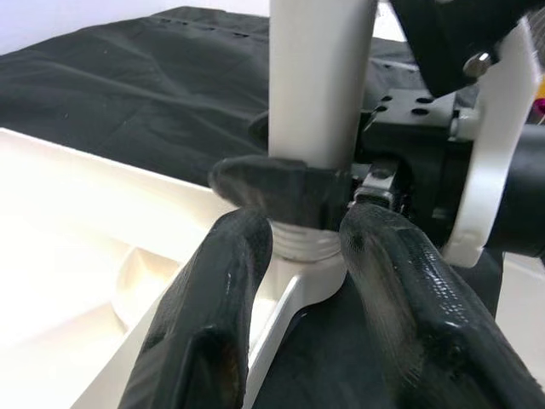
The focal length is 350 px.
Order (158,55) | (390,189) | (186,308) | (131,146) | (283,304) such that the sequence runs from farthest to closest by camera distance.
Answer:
(158,55) > (131,146) > (283,304) > (390,189) > (186,308)

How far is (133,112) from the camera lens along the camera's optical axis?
1.101ft

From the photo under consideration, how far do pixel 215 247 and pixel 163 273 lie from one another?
143 millimetres

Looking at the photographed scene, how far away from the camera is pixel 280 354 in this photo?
16.8 centimetres

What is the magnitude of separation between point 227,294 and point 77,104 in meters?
0.37

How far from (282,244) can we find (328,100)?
0.07 meters

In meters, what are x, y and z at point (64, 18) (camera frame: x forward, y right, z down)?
(0.487, -0.304, -0.268)

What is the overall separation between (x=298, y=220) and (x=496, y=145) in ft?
0.22

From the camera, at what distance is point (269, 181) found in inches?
5.04

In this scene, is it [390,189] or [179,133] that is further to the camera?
[179,133]

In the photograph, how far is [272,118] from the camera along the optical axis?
0.13 m

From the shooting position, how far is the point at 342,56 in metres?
0.11

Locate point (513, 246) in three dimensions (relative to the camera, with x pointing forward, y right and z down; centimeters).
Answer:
(11.3, 7.9, 1.4)

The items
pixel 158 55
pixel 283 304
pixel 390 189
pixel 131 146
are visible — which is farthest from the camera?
pixel 158 55

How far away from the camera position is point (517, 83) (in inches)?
3.18

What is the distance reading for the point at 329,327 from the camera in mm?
177

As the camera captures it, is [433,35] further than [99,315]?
No

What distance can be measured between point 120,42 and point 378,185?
0.51 metres

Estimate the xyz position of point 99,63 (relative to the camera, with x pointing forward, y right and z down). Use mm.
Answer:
(428, -223, -178)

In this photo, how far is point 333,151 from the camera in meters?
0.13

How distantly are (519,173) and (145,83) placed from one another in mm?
382

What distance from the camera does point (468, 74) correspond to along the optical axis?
8.3 cm

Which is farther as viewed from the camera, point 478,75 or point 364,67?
point 364,67
